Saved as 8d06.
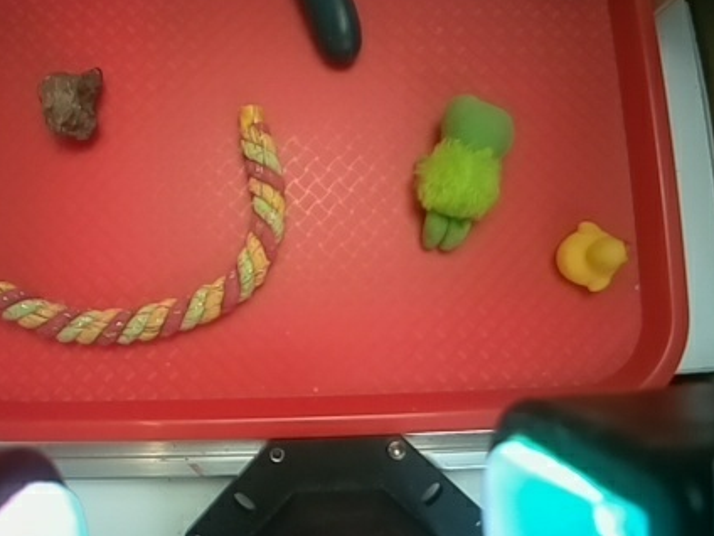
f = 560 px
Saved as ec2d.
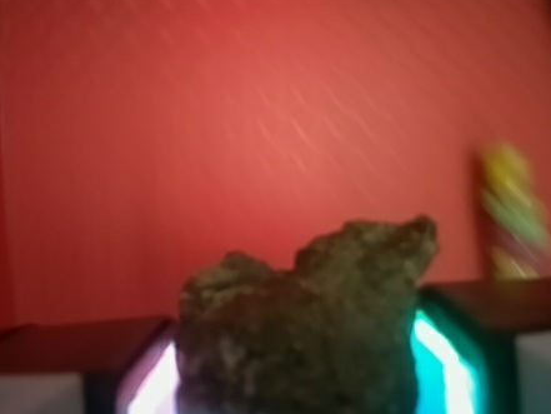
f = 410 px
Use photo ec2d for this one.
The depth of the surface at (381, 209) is 15cm.
